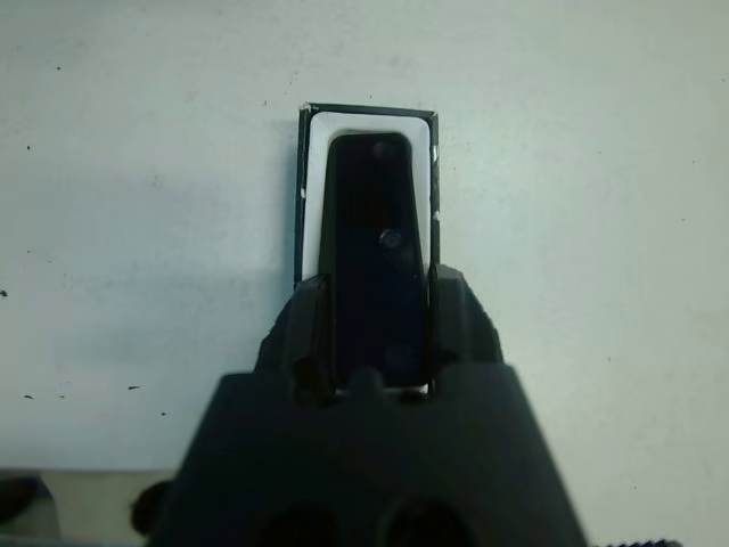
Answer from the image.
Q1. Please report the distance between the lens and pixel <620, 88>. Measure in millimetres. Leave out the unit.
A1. 155

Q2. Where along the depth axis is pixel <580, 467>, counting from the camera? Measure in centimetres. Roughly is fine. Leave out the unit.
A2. 14

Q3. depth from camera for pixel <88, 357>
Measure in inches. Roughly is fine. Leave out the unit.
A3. 5

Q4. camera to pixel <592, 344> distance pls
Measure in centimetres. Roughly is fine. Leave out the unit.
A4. 15

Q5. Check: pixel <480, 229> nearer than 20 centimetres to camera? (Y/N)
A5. Y

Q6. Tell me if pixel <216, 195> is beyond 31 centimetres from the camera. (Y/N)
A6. N

